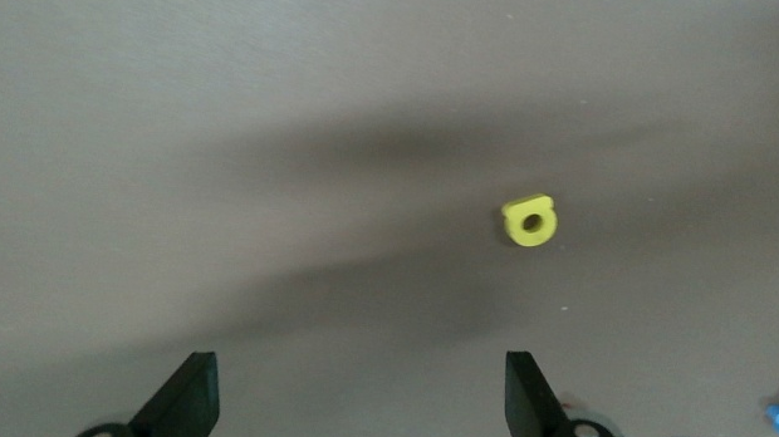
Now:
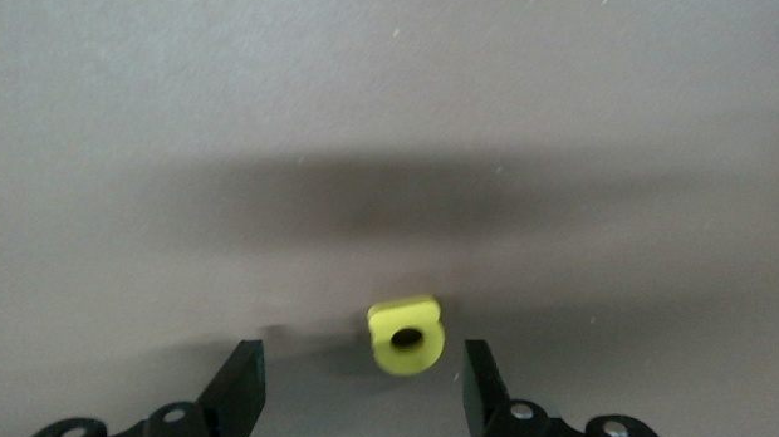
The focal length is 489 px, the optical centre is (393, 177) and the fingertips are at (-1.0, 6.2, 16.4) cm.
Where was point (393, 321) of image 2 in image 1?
[521, 211]
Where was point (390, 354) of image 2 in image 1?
[521, 233]
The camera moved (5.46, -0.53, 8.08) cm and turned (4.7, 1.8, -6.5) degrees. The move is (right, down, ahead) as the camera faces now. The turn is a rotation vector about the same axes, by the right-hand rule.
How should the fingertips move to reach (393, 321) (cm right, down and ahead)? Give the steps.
Same point in image 1: (521, 211)
Lens distortion: small
Corrected for the turn = (521, 211) rotated by (-4.7, -1.8, 6.5) degrees = (499, 265)
Shift in x = 499 − 393 = 106 px
Pixels from centre = 499 − 393 = 106 px
Depth = (focal length × move right − pixels from centre × move ahead) / shift = (489 × 5.46 − 106 × 8.08) / 106 = (2669.94 − 856.48) / 106 = 1813.46 / 106 = 17.1 cm
Right of the camera = (x − centre x) × depth / focal length = (393 − 393) × 17.1 / 489 = 0.0 cm
Down from the camera = (y − centre y) × depth / focal length = (321 − 177) × 17.1 / 489 = 5.0 cm
Offset = (right, down, depth) − fingertips = (0.0, 5.0, 17.1) − (-1.0, 6.2, 16.4) = (1.0, -1.2, 0.7) cm
Would closing now pinch that exact spot? maybe
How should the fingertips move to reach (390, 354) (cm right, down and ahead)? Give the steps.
Same point in image 1: (521, 233)
Lens distortion: small
Corrected for the turn = (521, 233) rotated by (-4.7, -1.8, 6.5) degrees = (497, 287)
Shift in x = 497 − 390 = 107 px
Pixels from centre = 497 − 393 = 104 px
Depth = (focal length × move right − pixels from centre × move ahead) / shift = (489 × 5.46 − 104 × 8.08) / 107 = (2669.94 − 840.32) / 107 = 1829.62 / 107 = 17.1 cm
Right of the camera = (x − centre x) × depth / focal length = (390 − 393) × 17.1 / 489 = -0.1 cm
Down from the camera = (y − centre y) × depth / focal length = (354 − 177) × 17.1 / 489 = 6.2 cm
Offset = (right, down, depth) − fingertips = (-0.1, 6.2, 17.1) − (-1.0, 6.2, 16.4) = (0.9, 0.0, 0.7) cm
Would closing now pinch that exact spot? maybe
